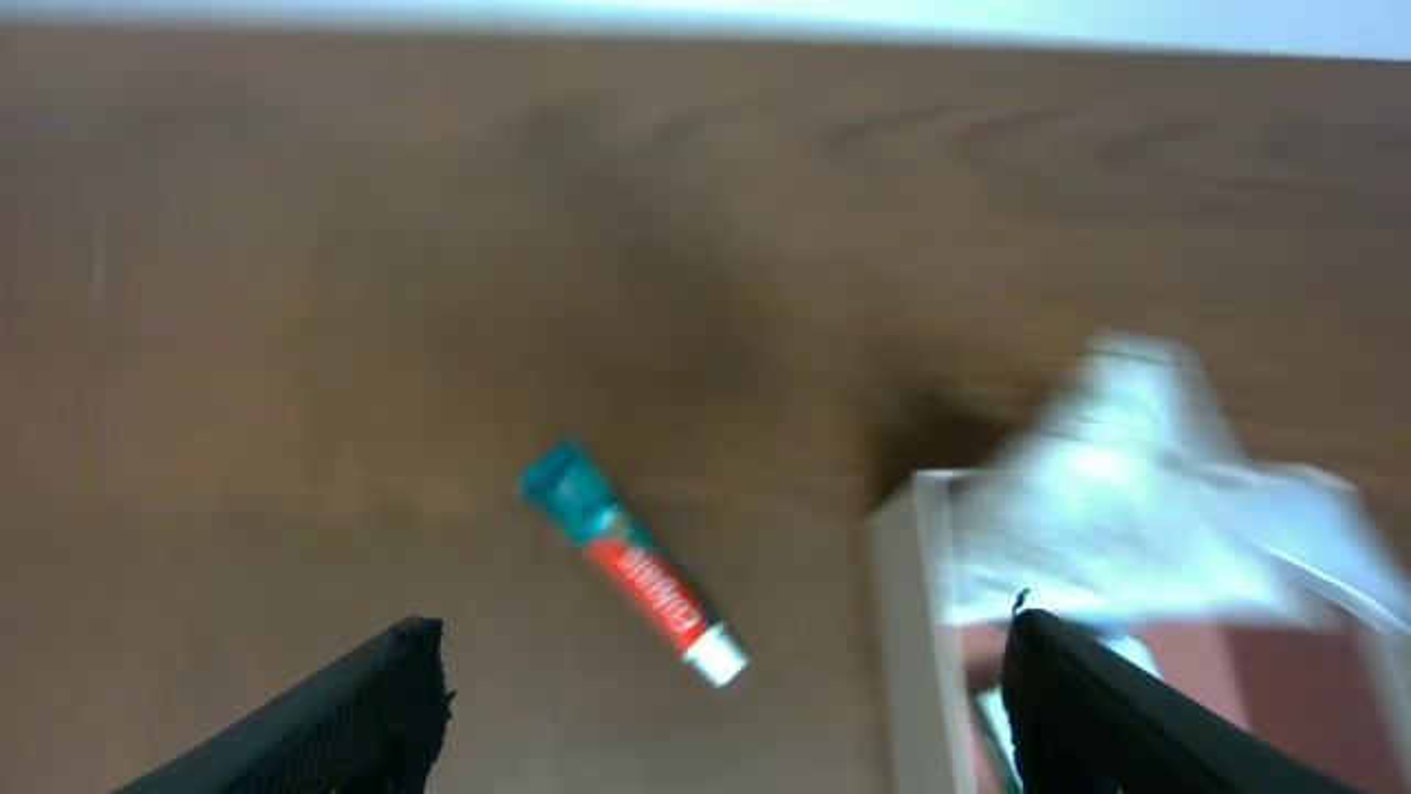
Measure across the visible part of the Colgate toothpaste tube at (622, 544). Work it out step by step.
Real size ≈ 14.5 cm
Endpoints: (541, 460), (742, 667)
Size in the image = √((742 − 541)² + (667 − 460)²) = 289 px
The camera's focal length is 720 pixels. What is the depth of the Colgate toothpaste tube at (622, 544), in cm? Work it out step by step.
Depth = focal length × real size ÷ size in the image = 720 × 14.5 ÷ 289 = 36.1 cm
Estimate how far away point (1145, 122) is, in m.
0.512
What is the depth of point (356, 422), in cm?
37.8
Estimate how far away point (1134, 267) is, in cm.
46.2
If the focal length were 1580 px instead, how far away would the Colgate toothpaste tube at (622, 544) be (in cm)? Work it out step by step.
Depth = focal length × real size ÷ size in the image = 1580 × 14.5 ÷ 289 = 79.3 cm
